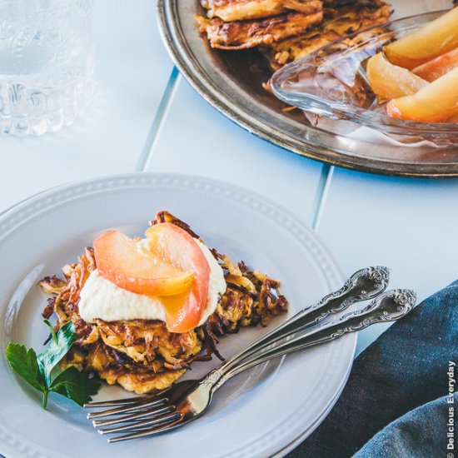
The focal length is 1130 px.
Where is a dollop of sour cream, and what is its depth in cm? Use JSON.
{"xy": [140, 304], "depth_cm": 55.3}
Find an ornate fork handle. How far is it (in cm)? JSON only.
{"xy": [324, 333], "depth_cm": 56.5}
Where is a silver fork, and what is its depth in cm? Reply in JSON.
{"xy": [206, 387], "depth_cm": 55.0}
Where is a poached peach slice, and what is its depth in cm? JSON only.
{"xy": [183, 261], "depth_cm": 56.4}
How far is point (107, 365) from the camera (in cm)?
55.6
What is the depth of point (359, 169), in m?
0.70
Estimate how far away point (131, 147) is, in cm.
73.6
